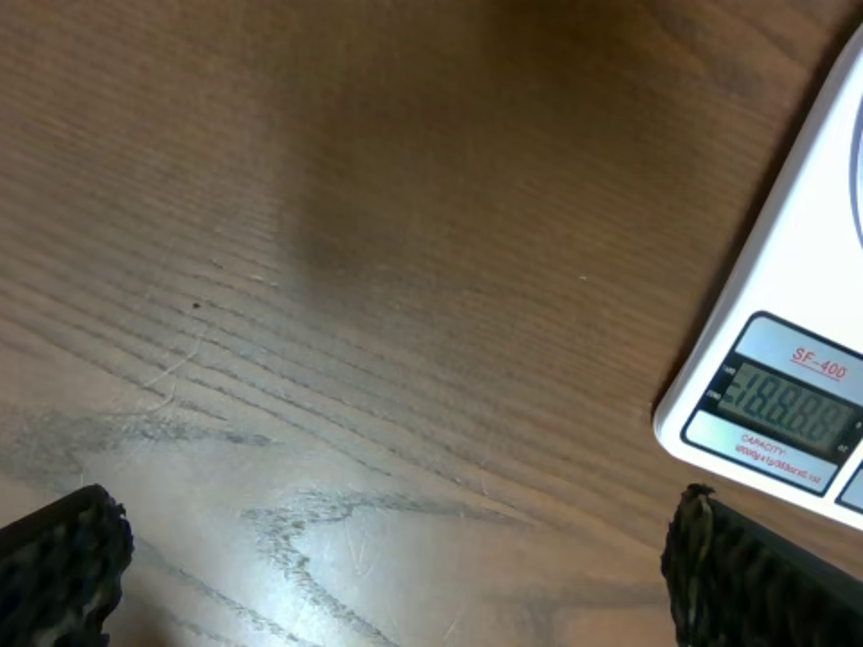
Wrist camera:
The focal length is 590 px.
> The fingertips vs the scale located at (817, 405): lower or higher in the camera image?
lower
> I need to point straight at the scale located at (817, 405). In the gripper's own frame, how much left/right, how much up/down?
0.153m to the right, 0.049m down
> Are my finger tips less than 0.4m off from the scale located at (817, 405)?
yes
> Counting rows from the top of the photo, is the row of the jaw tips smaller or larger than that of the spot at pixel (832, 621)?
smaller
